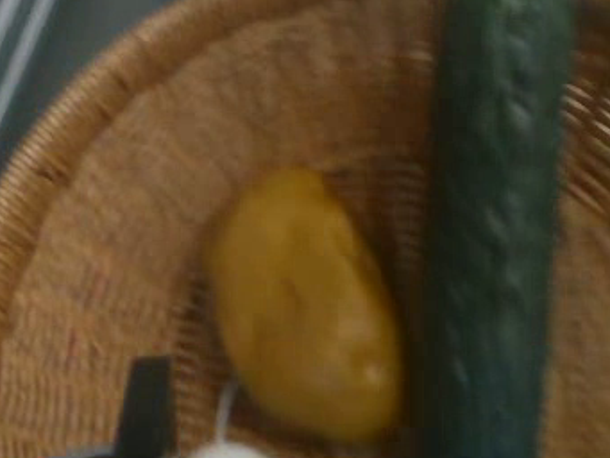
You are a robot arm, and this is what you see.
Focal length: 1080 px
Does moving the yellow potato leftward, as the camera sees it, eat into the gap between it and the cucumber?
no

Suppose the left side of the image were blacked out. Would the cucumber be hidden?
no

